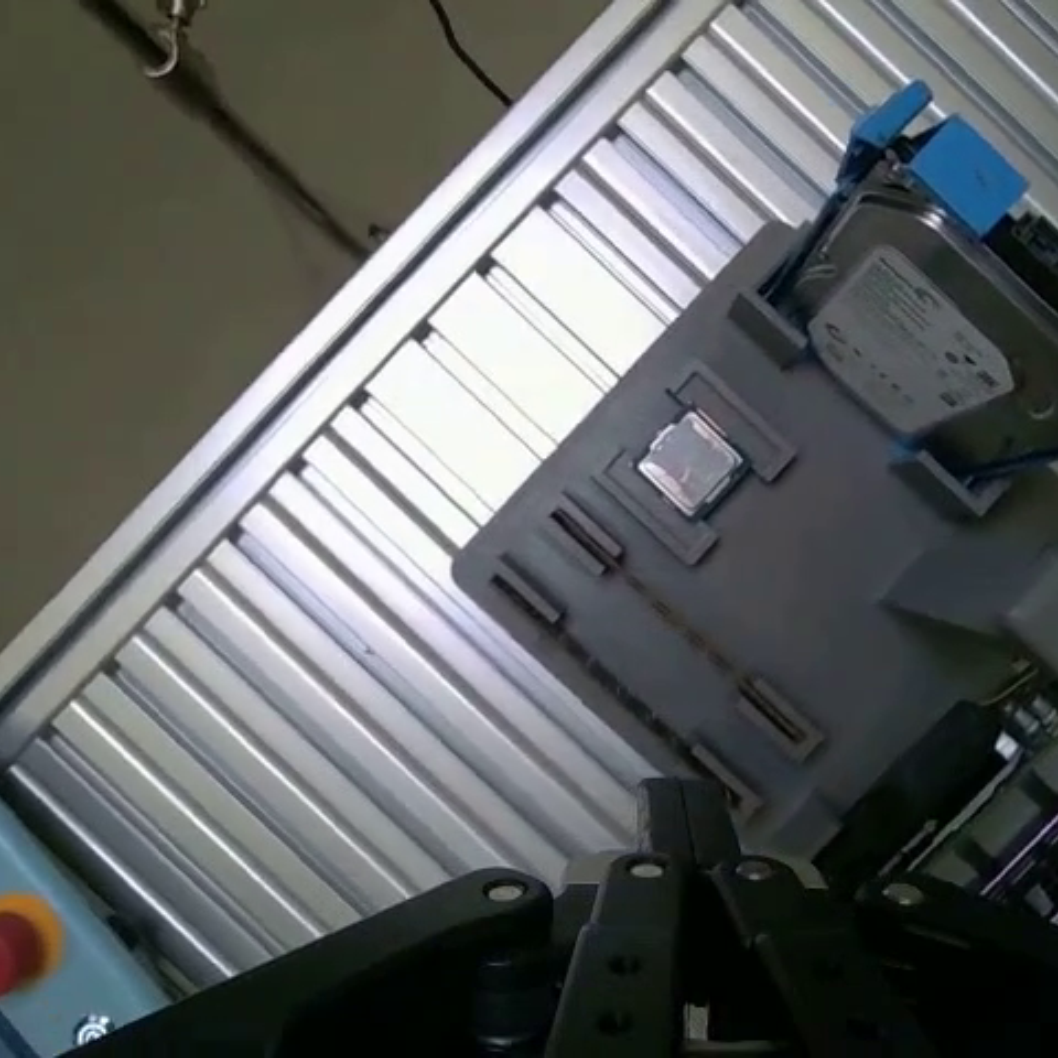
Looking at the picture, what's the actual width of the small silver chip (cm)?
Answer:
3.6 cm
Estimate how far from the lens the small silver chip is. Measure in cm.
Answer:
35.4 cm
